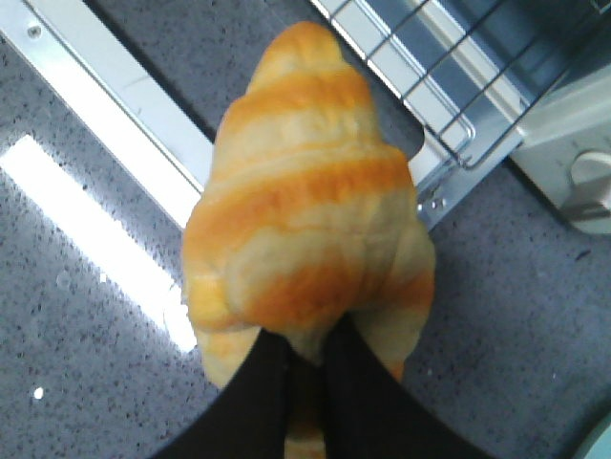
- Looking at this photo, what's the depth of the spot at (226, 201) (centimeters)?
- ~10.7 cm.
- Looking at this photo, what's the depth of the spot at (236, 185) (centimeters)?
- ~10.9 cm.
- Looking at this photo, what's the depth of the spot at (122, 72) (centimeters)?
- ~23.1 cm.
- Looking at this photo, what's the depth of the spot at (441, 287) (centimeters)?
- ~28.6 cm.
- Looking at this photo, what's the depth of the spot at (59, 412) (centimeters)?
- ~25.3 cm.
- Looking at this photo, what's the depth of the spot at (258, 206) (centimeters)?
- ~10.3 cm.
